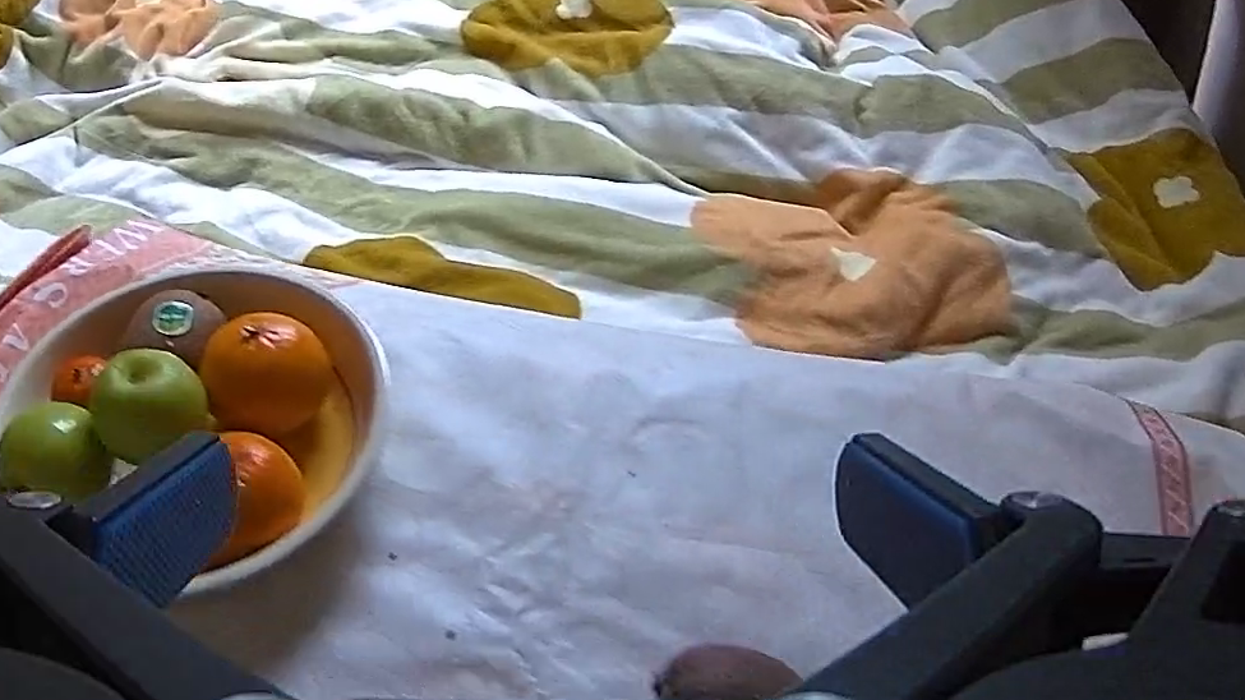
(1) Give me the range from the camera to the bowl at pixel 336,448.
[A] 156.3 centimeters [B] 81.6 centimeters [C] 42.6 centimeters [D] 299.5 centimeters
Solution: C
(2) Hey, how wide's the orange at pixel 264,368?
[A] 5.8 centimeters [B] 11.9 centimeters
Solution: A
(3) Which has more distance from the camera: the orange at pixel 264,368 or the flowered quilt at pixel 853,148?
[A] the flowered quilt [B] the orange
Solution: A
